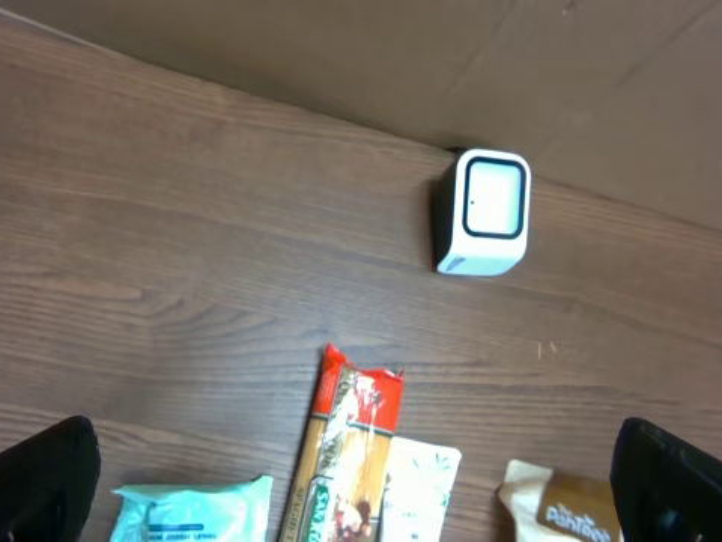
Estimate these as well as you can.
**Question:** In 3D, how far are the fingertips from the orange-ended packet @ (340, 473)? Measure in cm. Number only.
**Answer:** 37.6

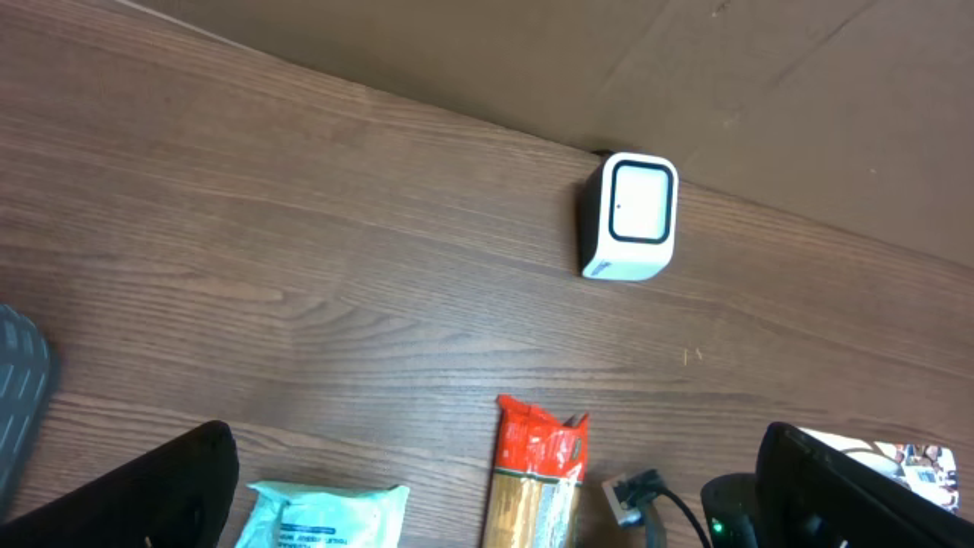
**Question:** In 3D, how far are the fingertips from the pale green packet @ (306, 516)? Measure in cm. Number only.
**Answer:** 38.0

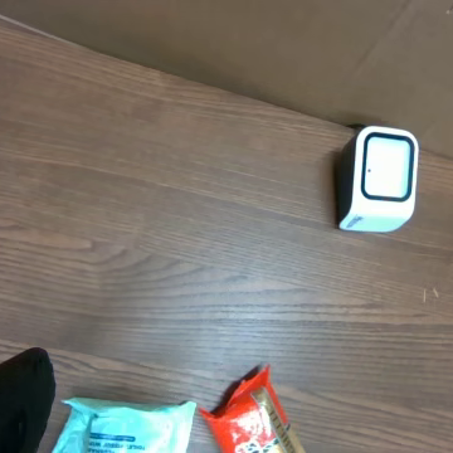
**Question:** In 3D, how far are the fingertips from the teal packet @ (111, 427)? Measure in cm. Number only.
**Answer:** 38.1

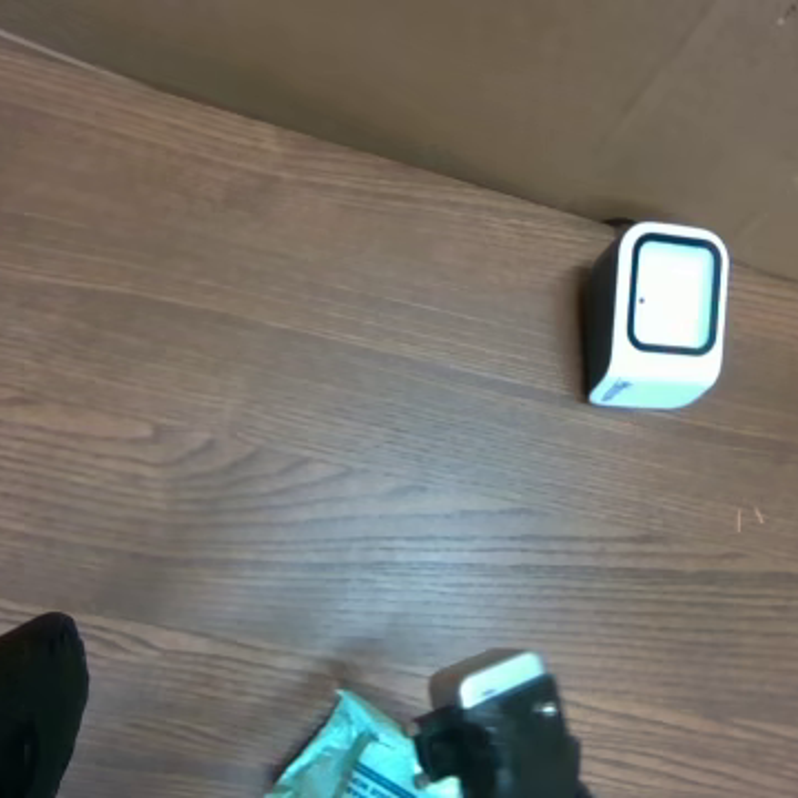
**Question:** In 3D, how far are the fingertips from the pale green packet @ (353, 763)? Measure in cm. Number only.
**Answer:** 39.2

